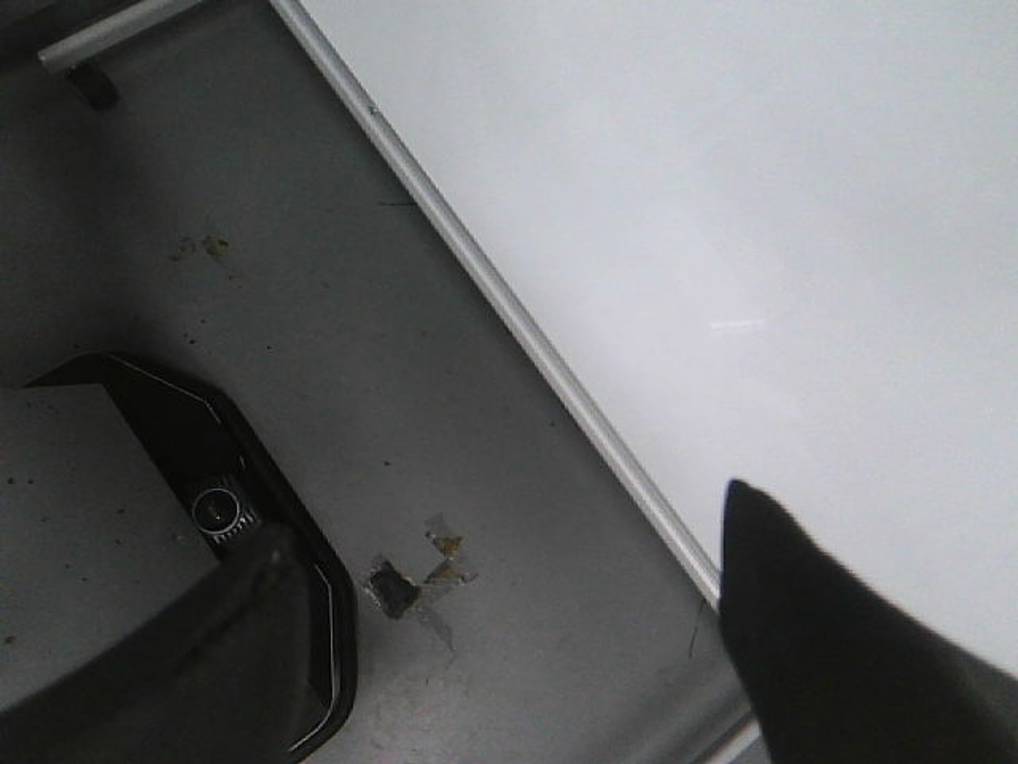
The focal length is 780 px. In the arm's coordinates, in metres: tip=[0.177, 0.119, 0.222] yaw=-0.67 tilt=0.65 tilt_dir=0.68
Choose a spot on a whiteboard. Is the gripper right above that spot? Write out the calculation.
Whiteboard: at (734, 214)
Where the gripper would land: (406, 584)
Gap right in the picture ~ 0.120 m
Gap up in the picture ~ 0.146 m
Picture right, in the arm's axes = (cos(yaw), sin(yaw)) = (cos(-0.67), sin(-0.67)) = (0.784, -0.621)
Picture up, in the arm's axes = (-sin(yaw), cos(yaw)) = (0.621, 0.784)
Move = gap right * picture right + gap up * picture up = 0.120 * (0.784, -0.621) + 0.146 * (0.621, 0.784) = (0.185, 0.040) m
Target = tip + move = (0.177, 0.119) + (0.185, 0.040) = (0.362, 0.159) m
Distance to move = sqrt(0.185**2 + 0.040**2) = 0.189 m
Lined up (within 0.02 m)? 0.189 >= 0.02, so no
